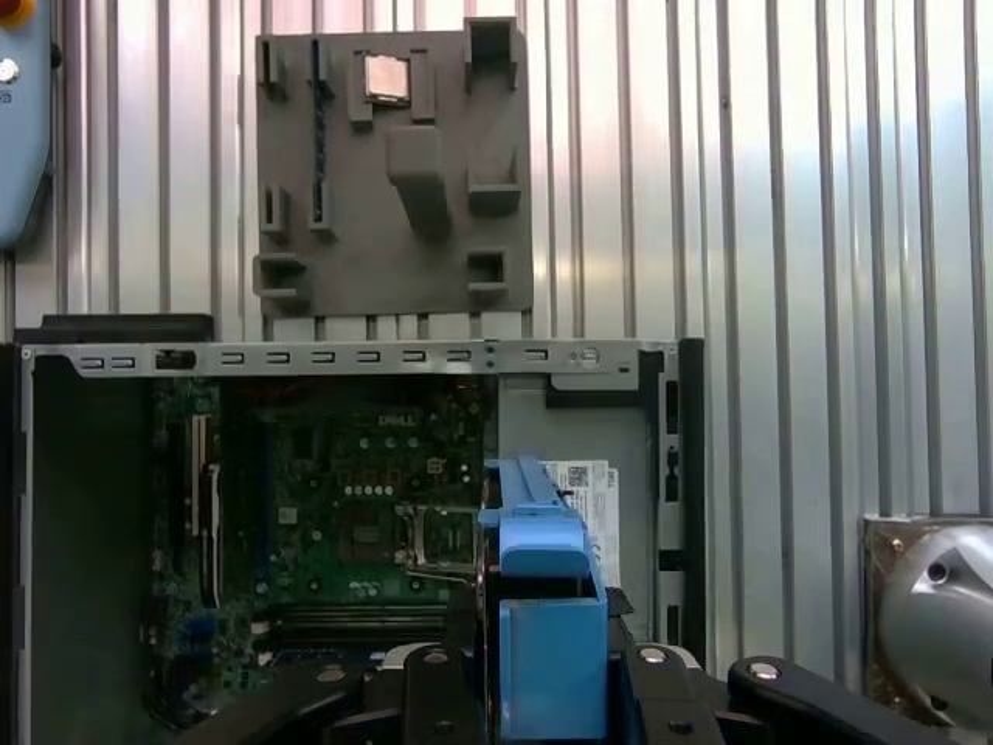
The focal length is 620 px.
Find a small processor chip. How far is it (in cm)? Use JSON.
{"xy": [385, 76], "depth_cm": 46.2}
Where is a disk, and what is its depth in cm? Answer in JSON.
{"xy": [543, 620], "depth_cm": 11.9}
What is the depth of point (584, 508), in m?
0.314
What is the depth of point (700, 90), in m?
0.485
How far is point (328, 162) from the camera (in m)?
0.468
